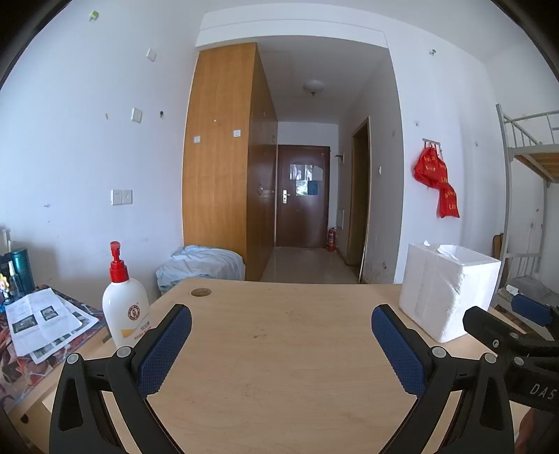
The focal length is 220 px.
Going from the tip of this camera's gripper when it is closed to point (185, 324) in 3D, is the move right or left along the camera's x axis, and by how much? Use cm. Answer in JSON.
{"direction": "left", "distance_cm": 5.0}

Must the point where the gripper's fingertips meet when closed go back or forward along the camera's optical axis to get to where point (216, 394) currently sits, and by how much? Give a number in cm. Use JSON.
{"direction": "forward", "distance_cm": 9.4}

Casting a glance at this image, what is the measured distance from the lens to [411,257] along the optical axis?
420 mm

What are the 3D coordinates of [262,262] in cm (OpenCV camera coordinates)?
(-23.3, 23.7, 273.4)

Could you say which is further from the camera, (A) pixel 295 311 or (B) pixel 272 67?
(B) pixel 272 67

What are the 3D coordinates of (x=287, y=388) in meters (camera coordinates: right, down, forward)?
(0.008, 0.197, 0.245)

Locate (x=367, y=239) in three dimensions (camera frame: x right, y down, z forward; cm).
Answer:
(99.9, -4.3, 233.8)

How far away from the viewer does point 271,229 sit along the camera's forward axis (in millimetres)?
3489

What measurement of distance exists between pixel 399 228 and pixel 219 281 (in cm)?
151.6

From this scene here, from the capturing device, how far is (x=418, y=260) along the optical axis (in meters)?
0.40

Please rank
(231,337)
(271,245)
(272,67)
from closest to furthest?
1. (231,337)
2. (272,67)
3. (271,245)

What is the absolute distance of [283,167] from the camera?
13.141 feet

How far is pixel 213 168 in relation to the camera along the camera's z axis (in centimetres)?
164.3

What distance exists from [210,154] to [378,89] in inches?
72.16

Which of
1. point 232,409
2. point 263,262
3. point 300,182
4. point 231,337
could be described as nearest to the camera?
point 232,409

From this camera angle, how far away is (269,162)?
2961mm

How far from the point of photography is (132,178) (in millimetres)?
1043

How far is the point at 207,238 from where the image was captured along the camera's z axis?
177.6 cm

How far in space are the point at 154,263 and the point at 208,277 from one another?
45.8 cm

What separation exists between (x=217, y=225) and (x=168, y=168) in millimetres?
633

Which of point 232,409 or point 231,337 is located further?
point 231,337

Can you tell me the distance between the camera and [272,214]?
12.115ft

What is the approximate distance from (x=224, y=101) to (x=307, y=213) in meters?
2.89

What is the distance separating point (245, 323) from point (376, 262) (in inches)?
77.43

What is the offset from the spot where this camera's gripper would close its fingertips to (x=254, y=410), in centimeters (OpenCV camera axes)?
(-3.2, 17.1, 7.4)

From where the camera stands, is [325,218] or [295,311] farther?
[325,218]

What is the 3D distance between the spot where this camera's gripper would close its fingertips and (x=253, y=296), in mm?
421
